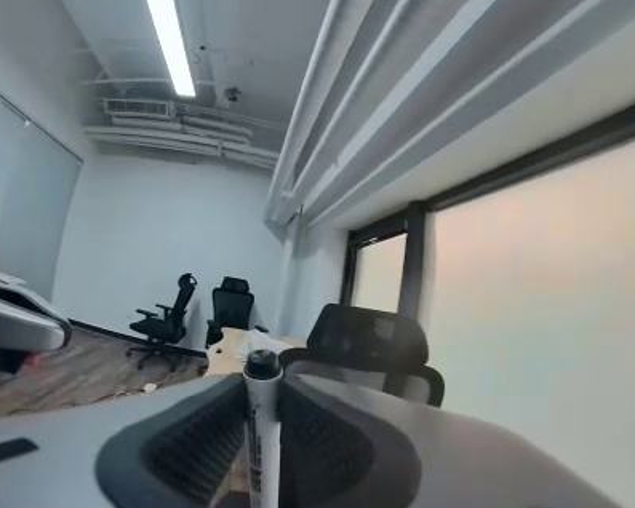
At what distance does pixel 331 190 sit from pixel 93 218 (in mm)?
3066

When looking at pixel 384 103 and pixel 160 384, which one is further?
pixel 160 384

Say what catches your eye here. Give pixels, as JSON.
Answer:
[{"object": "marker", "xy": [261, 441]}]

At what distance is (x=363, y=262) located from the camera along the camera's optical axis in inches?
80.42

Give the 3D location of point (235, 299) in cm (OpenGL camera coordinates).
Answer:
(-90.5, -51.6, -256.8)

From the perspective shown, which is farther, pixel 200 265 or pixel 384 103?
pixel 200 265

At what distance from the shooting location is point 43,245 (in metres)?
1.805

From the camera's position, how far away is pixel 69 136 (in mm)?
1817

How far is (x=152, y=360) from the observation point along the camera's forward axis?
7.199 ft

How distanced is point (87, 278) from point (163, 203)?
1470 millimetres

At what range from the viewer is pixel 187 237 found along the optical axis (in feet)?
8.896

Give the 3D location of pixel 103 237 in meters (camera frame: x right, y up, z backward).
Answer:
(-2.740, 0.238, -2.365)

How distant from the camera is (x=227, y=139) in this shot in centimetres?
260.2

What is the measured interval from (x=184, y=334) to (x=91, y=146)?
296.1 centimetres

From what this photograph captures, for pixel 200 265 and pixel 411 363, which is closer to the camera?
pixel 411 363

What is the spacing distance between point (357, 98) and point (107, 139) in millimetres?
3292

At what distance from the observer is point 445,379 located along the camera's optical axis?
1026 mm

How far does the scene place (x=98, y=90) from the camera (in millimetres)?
1940
